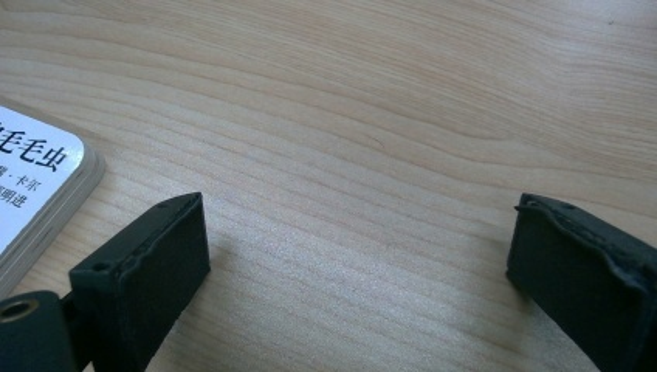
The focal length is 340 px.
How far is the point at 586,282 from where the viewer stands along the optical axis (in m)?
0.06

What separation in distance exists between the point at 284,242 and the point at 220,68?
0.08 m

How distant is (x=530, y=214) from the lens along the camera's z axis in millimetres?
77

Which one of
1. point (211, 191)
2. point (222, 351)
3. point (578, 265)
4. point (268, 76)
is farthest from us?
point (268, 76)

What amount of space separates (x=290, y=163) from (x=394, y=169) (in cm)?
3.5

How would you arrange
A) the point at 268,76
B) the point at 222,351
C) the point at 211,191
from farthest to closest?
the point at 268,76 → the point at 211,191 → the point at 222,351

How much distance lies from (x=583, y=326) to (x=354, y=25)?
13.2 cm

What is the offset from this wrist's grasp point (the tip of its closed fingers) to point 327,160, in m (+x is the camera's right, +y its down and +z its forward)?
(-0.009, -0.015, 0.002)

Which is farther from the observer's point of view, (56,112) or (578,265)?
(56,112)

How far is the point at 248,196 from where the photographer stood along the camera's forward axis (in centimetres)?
10.9

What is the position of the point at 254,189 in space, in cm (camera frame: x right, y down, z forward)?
(-2.4, 0.1, 11.0)

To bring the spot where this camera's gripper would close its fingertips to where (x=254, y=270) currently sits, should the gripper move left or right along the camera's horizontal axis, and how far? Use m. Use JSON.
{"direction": "left", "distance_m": 0.030}

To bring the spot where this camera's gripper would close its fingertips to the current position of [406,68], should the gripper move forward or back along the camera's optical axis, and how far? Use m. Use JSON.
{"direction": "forward", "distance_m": 0.021}

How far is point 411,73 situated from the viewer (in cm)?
13.3

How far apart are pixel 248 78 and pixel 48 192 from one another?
75 mm

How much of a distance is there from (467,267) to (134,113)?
0.413 ft

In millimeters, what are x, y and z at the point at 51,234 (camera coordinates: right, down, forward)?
(-83, 15, 100)

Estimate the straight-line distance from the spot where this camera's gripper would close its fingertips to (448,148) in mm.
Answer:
39

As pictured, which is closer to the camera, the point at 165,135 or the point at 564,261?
the point at 564,261

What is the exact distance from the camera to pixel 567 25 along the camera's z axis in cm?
14.5

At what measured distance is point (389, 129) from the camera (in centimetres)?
12.0

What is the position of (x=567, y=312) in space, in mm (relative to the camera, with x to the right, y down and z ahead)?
(49, 26, 68)

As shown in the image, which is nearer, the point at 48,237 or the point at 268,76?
the point at 48,237

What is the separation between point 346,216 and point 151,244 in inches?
2.27

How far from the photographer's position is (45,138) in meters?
0.11

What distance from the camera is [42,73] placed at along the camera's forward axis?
0.13m

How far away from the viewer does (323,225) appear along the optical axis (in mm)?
104
